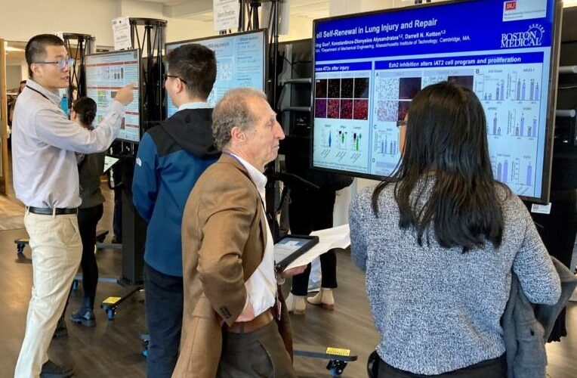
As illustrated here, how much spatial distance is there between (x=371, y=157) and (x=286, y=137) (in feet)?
2.66

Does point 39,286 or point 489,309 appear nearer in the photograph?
point 489,309

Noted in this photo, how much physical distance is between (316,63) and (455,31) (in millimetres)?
728

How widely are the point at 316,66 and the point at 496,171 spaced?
0.97 m

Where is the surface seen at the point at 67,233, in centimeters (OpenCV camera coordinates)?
(-103, 21, 264)

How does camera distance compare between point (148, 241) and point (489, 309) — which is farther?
point (148, 241)

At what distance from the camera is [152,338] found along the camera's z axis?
205 centimetres

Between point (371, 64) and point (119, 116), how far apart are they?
1.24 m

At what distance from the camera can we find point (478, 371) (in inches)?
51.3

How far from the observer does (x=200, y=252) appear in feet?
4.53

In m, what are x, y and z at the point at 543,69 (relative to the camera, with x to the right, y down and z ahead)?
(0.77, -0.36, 1.71)

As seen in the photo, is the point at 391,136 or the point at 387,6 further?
the point at 387,6

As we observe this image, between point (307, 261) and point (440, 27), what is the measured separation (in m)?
0.94

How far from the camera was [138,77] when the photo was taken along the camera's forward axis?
3.84 meters

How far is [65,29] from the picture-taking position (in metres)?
9.25

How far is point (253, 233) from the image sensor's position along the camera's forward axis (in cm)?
147

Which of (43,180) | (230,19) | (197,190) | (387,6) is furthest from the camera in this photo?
(387,6)

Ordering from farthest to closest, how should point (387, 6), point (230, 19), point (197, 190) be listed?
point (387, 6) → point (230, 19) → point (197, 190)

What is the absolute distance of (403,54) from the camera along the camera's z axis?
2.10 metres

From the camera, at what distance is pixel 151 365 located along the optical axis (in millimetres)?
2035

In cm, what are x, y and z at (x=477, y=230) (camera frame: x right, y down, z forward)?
(41, 9, 121)

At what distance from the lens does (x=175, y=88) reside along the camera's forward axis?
202 cm

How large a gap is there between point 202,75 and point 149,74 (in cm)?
222
